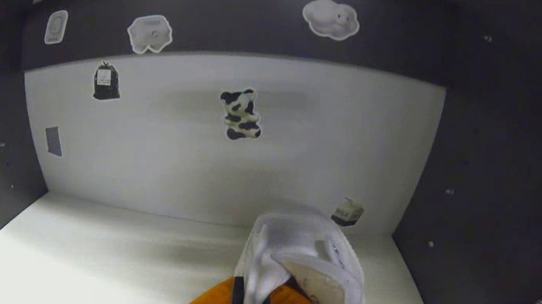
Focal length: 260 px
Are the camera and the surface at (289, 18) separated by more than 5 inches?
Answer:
Yes
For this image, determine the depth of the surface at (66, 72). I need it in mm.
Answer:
190
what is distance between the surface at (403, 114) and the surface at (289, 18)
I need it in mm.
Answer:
145
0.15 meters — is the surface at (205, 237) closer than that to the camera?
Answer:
No
